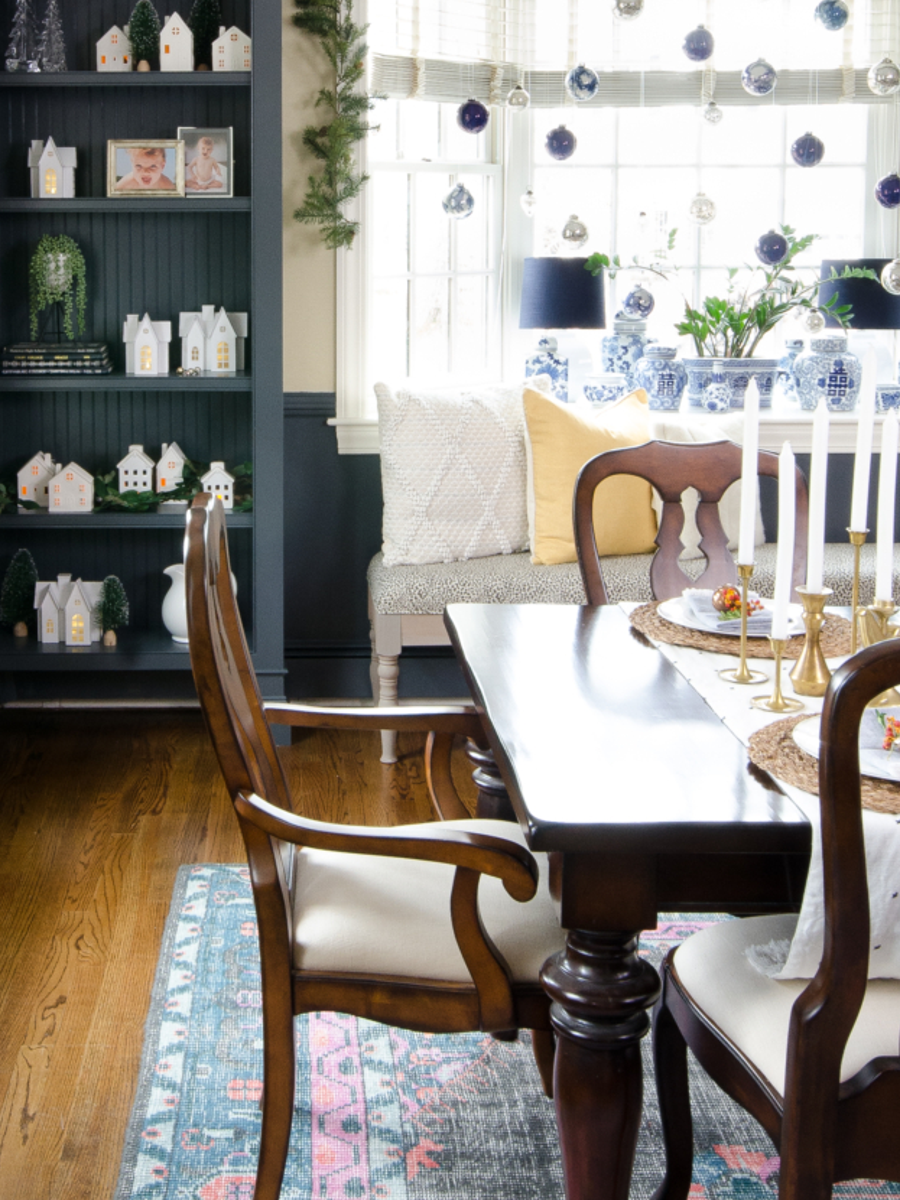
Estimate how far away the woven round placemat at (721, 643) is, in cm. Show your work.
Endpoints: (632, 625), (849, 639)
Real span ≈ 37.3 cm
Apparent span = sqrt((849 - 632)^2 + (639 - 625)^2) = 217 px
Focal length ≈ 1530 px
Distance from the camera = focal length * real span / apparent span = 1530 * 37.3 / 217 = 263.0 cm
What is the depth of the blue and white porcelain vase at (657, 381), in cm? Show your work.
Endpoints: (660, 344), (660, 410)
Real span ≈ 20.8 cm
Apparent span = 410 - 344 = 66 px
Distance from the camera = focal length * real span / apparent span = 1530 * 20.8 / 66 = 482.2 cm
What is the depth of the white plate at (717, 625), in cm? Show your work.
Endpoints: (658, 604), (804, 629)
Real span ≈ 26.0 cm
Apparent span = sqrt((804 - 658)^2 + (629 - 604)^2) = 148 px
Distance from the camera = focal length * real span / apparent span = 1530 * 26.0 / 148 = 268.8 cm
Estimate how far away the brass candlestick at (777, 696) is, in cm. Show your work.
Endpoints: (777, 637), (777, 714)
Real span ≈ 11.1 cm
Apparent span = 714 - 637 = 77 px
Distance from the camera = focal length * real span / apparent span = 1530 * 11.1 / 77 = 220.6 cm
